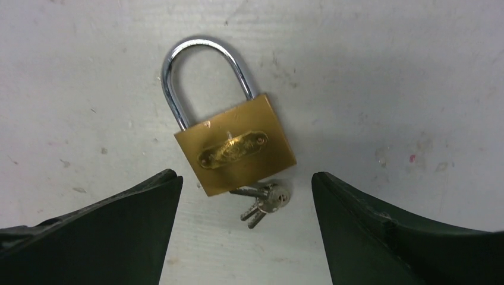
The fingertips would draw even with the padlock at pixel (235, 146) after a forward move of 0.9 in.
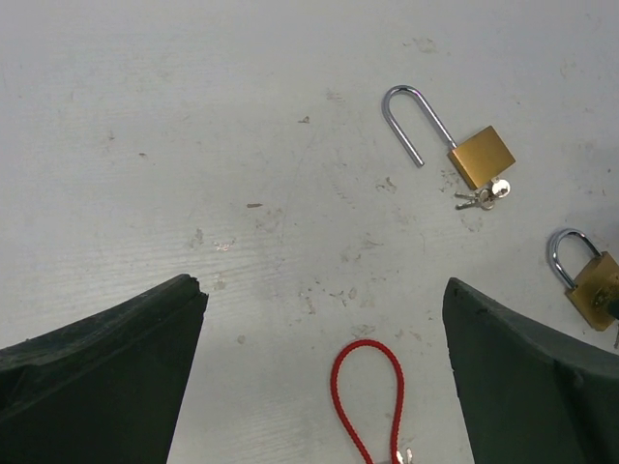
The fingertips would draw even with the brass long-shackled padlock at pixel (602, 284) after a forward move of 5.9 in.
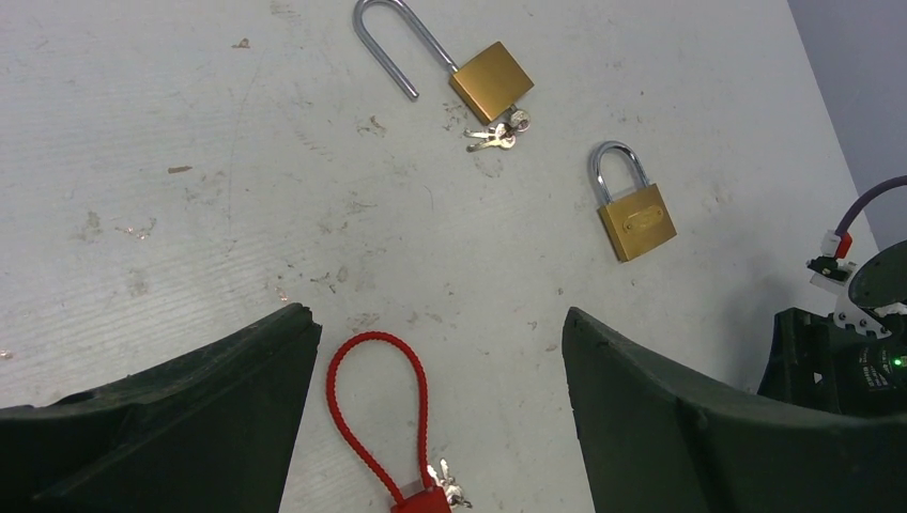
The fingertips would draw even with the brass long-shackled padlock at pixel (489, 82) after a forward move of 9.7 in.
